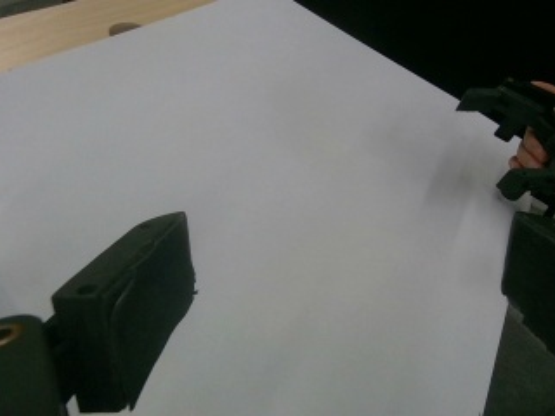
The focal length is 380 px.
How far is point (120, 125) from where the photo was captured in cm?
35.6

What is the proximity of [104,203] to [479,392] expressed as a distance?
32.9 cm

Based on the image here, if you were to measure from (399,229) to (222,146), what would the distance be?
191 millimetres

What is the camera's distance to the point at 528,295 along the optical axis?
0.078 metres

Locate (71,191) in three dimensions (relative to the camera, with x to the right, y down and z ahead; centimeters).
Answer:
(-15.8, -1.3, 30.6)

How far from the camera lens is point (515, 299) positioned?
0.081 meters

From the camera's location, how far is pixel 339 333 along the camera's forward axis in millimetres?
284

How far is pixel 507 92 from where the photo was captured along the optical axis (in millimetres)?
347

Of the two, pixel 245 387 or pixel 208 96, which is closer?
pixel 245 387

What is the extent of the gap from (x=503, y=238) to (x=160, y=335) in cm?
40.6

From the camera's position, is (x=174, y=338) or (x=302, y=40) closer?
(x=174, y=338)

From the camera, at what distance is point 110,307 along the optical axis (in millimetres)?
65

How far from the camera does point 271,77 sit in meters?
0.456

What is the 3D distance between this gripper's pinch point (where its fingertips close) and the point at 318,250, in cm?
21.5

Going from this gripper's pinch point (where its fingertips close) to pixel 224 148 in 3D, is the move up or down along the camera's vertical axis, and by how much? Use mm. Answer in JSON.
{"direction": "up", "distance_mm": 65}

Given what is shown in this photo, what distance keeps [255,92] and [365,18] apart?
0.376m

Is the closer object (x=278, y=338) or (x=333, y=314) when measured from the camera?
(x=278, y=338)

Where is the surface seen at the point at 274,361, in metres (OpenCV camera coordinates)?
(-0.001, 0.107, 0.263)

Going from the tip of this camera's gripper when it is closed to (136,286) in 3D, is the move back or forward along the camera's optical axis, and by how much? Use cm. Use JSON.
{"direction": "back", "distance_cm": 4.0}

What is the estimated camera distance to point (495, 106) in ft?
1.164

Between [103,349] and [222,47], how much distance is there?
1.513 feet

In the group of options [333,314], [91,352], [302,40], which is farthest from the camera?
[302,40]

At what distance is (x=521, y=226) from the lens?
0.082 metres

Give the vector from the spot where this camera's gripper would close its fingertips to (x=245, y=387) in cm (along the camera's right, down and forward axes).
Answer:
(-4.0, 11.0, 13.6)

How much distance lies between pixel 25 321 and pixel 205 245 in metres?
0.238

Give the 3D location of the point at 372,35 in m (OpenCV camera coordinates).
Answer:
(0.172, -0.313, 0.667)

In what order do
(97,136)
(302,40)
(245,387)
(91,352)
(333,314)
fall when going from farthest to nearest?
(302,40), (97,136), (333,314), (245,387), (91,352)
